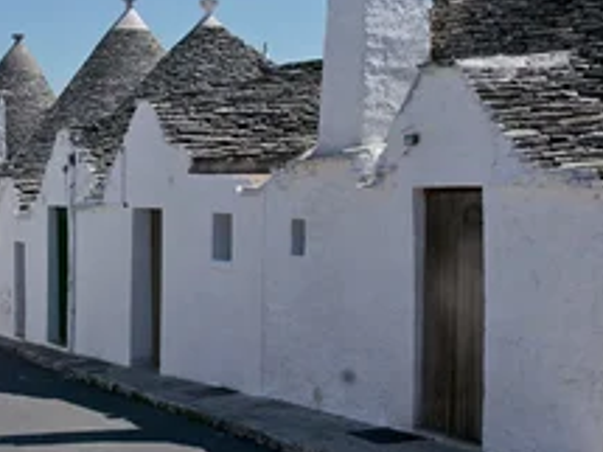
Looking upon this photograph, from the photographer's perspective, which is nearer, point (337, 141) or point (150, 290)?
point (337, 141)

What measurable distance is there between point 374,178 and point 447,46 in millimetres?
1647

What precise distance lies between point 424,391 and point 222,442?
1.80 m

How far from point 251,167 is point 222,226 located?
853 mm

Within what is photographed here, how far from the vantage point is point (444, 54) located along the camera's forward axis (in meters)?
11.4

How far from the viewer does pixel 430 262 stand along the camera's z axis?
1017cm

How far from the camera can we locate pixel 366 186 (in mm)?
10722

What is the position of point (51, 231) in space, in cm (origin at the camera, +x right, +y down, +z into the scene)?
(-413, 10, 1944)

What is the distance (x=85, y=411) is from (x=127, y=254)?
4.02 m

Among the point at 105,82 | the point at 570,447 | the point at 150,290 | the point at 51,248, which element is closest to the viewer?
the point at 570,447

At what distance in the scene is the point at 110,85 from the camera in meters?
25.2

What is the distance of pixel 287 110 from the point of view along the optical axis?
1449 centimetres

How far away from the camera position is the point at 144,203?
50.2 feet

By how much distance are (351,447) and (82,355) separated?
8.59m

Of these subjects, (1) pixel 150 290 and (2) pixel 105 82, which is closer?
(1) pixel 150 290

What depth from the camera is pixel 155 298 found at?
16.0 metres

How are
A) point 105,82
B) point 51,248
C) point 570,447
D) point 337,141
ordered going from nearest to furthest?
point 570,447
point 337,141
point 51,248
point 105,82

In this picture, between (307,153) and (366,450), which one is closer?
(366,450)

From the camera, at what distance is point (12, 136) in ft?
97.9

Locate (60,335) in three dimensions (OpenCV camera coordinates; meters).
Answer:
(-3.93, 1.78, 19.19)

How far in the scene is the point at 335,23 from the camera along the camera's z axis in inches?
449

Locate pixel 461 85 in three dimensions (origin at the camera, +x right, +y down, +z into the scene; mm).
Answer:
(1230, -1095, 9418)

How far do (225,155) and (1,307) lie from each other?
35.3 feet
